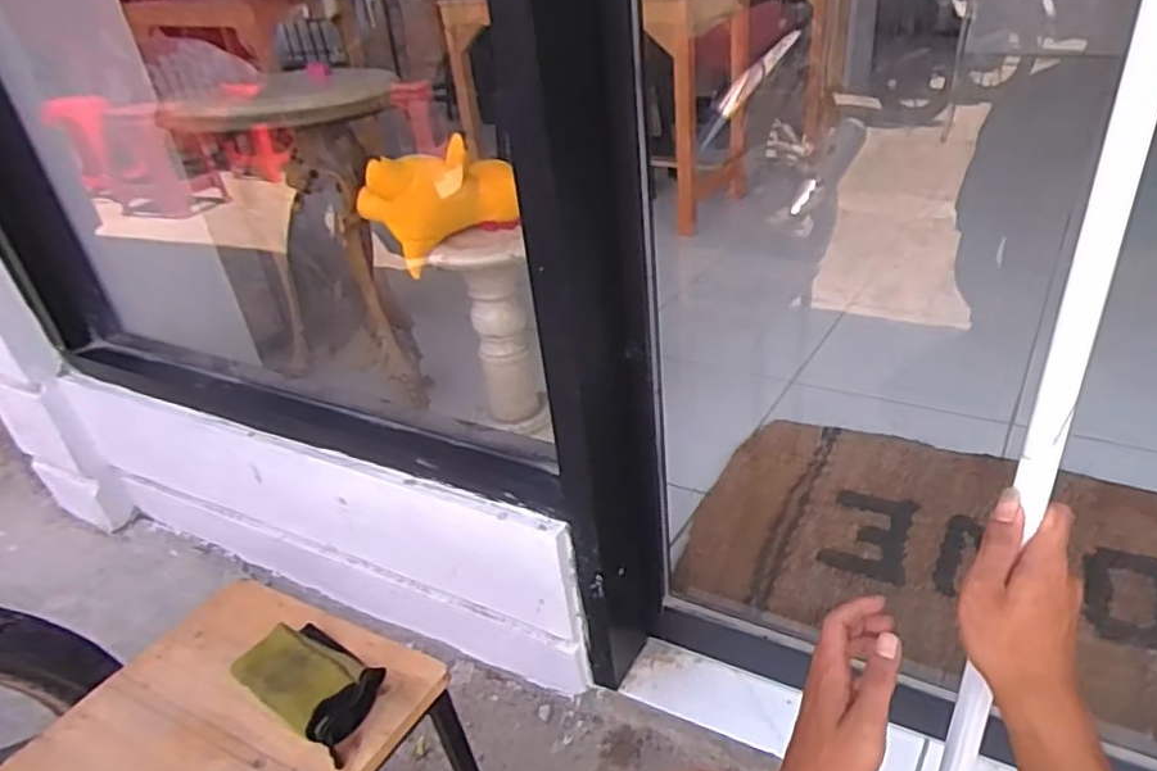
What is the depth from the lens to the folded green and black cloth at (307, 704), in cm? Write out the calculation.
Opposite edges: (231, 665), (346, 760)
Actual size across the view ≈ 13.2 cm
Size in pixels = √((346 − 231)² + (760 − 665)²) = 149 px
Focal length ≈ 760 px
Distance from the camera = focal length × actual size ÷ size in pixels = 760 × 13.2 ÷ 149 = 67.3 cm
